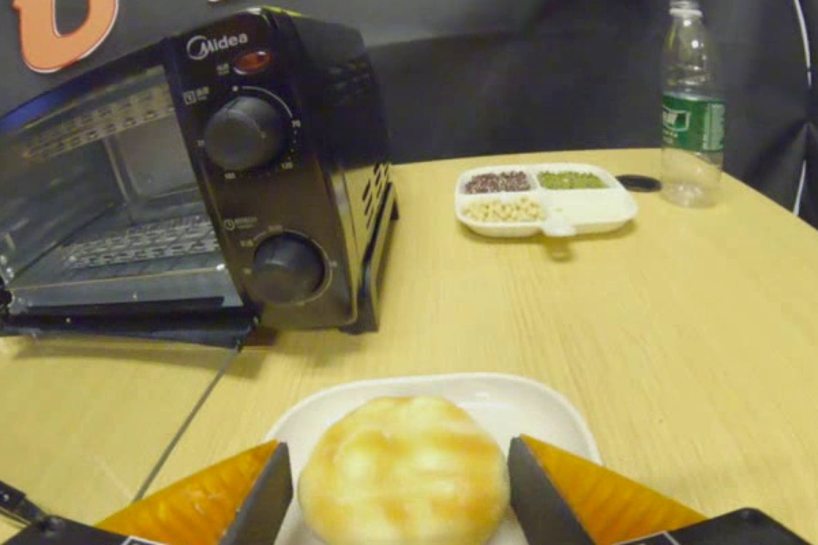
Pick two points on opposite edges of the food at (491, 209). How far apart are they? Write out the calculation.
Physical size ≈ 7.1 cm
Endpoints: (462, 209), (541, 209)
Apparent size = 541 - 462 = 79 px
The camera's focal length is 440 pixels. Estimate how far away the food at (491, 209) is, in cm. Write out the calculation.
Distance from the camera = focal length × physical size / apparent size = 440 × 7.1 / 79 = 39.5 cm
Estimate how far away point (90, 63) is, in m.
0.58
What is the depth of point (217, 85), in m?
0.16
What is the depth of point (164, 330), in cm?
25.6
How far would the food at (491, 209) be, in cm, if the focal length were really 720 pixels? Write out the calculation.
Distance from the camera = focal length × physical size / apparent size = 720 × 7.1 / 79 = 64.7 cm
